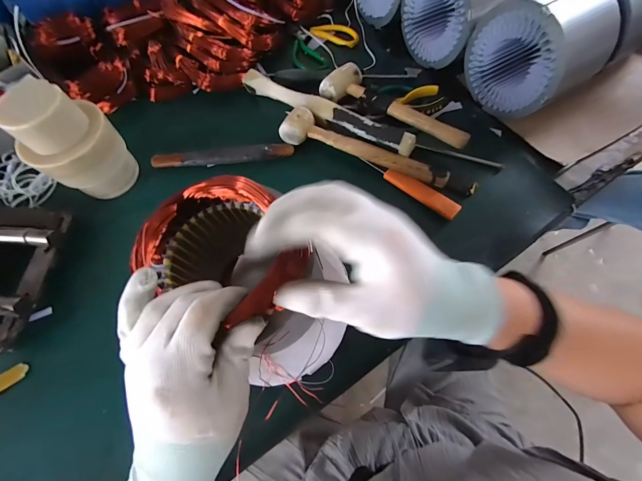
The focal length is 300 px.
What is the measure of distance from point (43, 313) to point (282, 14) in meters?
0.688

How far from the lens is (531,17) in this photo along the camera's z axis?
38.7 cm

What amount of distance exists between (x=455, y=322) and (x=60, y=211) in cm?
54.4

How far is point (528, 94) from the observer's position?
0.439 m

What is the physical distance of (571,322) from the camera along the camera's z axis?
26.1 centimetres

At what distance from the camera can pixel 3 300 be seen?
1.215 ft

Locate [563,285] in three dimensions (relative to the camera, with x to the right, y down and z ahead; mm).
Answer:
(943, 175, 1156)

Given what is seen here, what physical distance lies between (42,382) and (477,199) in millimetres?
656

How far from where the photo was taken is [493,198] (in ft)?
1.426

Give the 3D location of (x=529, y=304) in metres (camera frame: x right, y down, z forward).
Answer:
(0.154, 0.047, 0.218)

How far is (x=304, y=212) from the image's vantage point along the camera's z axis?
17.9 cm

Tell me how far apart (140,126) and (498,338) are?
0.657 meters

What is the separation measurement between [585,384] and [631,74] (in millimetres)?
634

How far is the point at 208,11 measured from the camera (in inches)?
22.64

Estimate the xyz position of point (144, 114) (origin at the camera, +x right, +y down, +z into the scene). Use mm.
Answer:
(-346, -247, 581)

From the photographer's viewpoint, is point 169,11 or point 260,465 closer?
point 260,465

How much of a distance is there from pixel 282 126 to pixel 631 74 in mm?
653

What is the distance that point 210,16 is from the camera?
576mm

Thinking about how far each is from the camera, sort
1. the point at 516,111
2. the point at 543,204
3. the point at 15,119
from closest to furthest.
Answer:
the point at 15,119
the point at 543,204
the point at 516,111

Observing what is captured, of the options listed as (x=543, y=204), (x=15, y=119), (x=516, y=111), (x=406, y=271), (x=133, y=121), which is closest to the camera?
(x=406, y=271)

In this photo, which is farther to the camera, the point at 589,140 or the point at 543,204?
the point at 589,140

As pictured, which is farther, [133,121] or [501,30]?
[133,121]

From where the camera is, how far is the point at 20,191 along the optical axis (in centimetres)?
48.9
